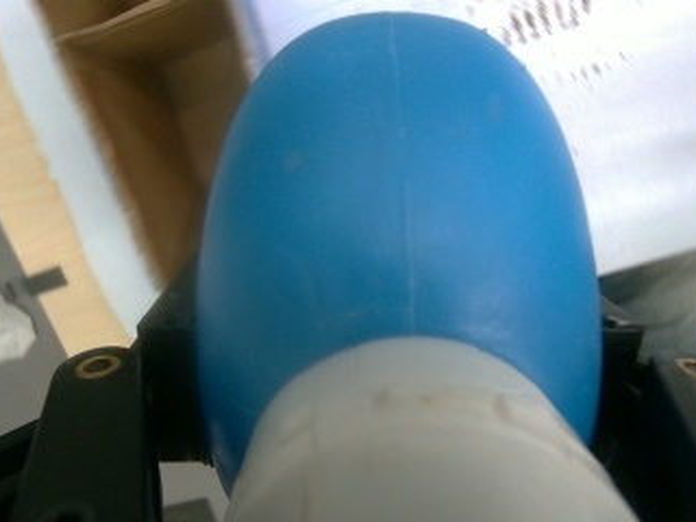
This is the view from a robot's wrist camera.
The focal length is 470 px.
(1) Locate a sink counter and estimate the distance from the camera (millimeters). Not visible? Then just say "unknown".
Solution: unknown
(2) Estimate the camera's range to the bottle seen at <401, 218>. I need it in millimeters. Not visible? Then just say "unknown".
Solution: 68 mm.
